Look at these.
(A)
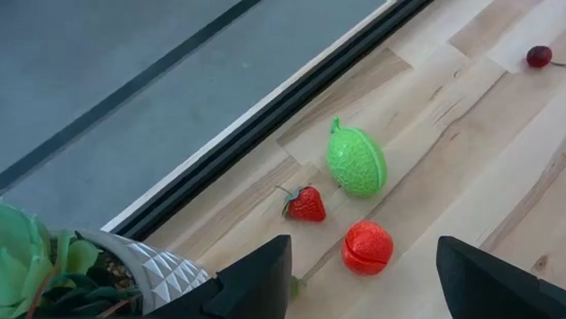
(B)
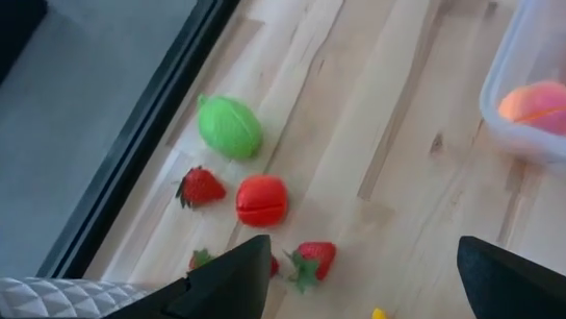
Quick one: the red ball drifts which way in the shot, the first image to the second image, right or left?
Left
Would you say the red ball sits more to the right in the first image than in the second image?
Yes
